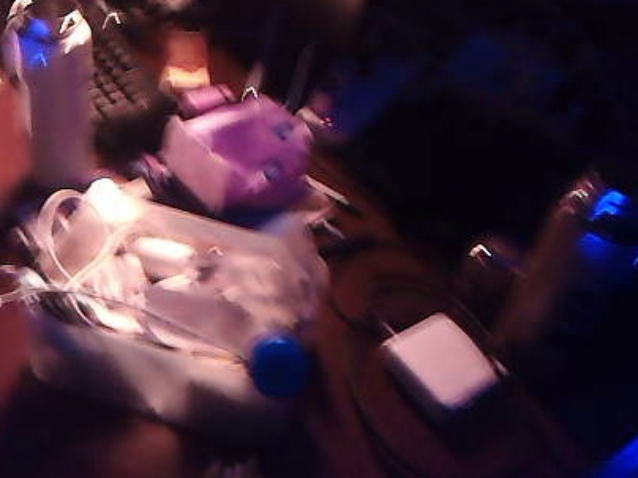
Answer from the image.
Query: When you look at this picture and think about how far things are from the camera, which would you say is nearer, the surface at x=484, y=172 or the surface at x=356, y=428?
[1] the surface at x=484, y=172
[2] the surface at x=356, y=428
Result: 2
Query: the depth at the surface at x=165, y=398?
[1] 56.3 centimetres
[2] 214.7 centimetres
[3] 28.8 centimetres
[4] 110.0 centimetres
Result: 1
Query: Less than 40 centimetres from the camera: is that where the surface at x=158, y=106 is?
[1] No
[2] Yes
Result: 1
